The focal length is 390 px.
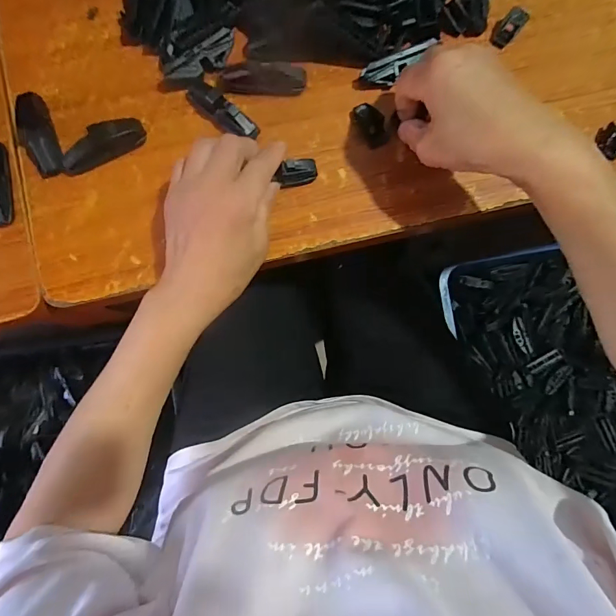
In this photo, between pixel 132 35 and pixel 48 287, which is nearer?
pixel 48 287

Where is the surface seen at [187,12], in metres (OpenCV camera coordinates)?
(-0.108, -0.265, 0.347)

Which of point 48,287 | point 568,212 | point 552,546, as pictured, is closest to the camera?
point 552,546

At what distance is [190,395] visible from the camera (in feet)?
1.422

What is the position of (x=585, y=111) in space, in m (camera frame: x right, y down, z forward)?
(0.259, -0.184, 0.372)

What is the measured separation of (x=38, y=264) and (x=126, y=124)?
141mm

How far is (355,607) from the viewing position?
18.4cm

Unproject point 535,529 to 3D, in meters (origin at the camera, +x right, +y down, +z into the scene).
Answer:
(0.117, 0.115, 0.203)

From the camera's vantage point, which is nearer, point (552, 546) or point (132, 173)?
point (552, 546)

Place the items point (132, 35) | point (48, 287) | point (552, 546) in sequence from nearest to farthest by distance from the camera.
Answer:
point (552, 546) < point (48, 287) < point (132, 35)

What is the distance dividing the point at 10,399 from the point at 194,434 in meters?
0.396

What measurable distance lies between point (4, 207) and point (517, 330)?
734 millimetres

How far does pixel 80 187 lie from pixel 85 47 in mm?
136

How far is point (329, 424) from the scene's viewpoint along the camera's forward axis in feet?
1.197

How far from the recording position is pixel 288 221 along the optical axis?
0.341m

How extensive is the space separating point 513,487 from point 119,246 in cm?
34.2

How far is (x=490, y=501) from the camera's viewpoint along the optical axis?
0.747ft

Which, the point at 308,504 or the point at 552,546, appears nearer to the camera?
the point at 552,546

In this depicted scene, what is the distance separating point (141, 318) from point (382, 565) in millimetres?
229

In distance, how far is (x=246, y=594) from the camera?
19.3 centimetres

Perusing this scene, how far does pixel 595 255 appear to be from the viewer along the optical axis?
0.267 m

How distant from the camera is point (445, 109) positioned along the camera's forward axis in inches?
10.65

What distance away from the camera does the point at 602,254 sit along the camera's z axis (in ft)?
0.859
